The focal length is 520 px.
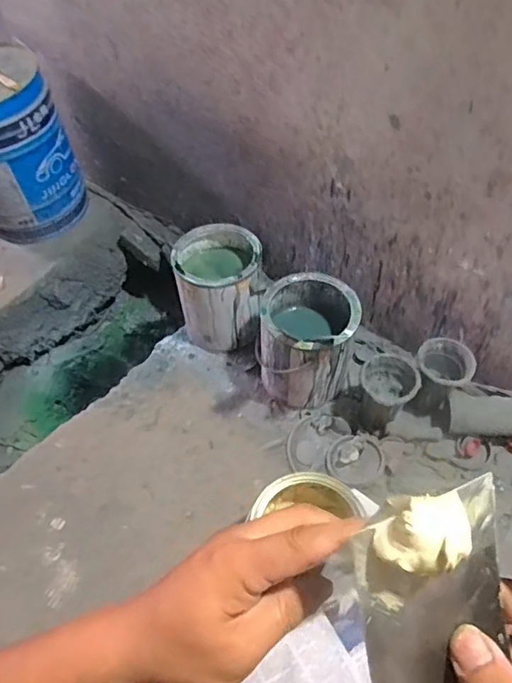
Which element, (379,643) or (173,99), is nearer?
(379,643)

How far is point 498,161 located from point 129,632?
0.698 meters

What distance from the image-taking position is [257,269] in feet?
3.217

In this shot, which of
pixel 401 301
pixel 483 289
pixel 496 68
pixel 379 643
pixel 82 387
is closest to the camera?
pixel 379 643

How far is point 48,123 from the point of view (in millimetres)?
1186

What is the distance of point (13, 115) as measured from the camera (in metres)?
1.104

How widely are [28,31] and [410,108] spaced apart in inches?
36.55

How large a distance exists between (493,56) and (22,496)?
3.109 ft

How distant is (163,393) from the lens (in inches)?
40.47

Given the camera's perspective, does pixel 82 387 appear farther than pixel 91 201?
No

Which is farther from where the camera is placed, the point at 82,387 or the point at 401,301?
the point at 82,387

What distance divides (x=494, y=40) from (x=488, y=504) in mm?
581

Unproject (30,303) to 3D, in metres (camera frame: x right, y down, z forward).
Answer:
(-0.542, -0.089, 1.251)

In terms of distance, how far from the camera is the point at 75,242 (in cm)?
133.7

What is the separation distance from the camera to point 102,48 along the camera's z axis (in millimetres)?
1056

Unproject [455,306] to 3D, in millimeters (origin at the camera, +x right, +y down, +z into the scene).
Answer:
(339, -58, 903)

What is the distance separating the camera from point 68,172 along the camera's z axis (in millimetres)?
1287

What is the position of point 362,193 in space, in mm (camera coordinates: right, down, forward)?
(175, -240, 883)

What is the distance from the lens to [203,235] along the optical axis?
3.428ft

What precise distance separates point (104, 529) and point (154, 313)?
2.546 feet

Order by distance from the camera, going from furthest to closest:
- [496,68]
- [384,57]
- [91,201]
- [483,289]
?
[91,201]
[483,289]
[384,57]
[496,68]

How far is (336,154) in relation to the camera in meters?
0.872

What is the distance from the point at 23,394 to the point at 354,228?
0.943m
